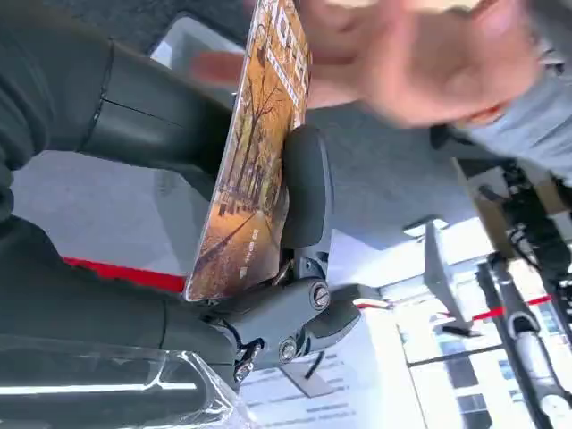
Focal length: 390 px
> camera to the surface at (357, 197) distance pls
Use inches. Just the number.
101.7
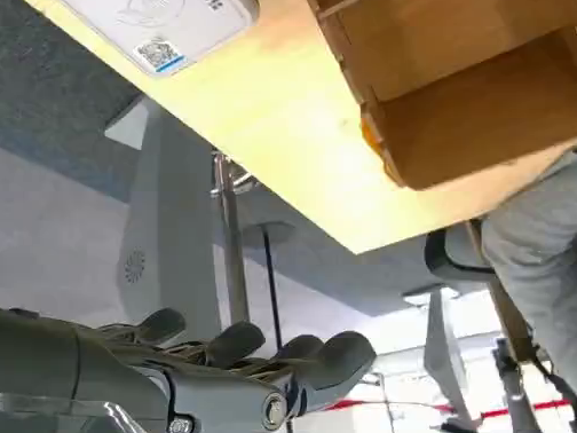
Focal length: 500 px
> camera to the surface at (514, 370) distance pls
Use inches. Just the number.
75.6
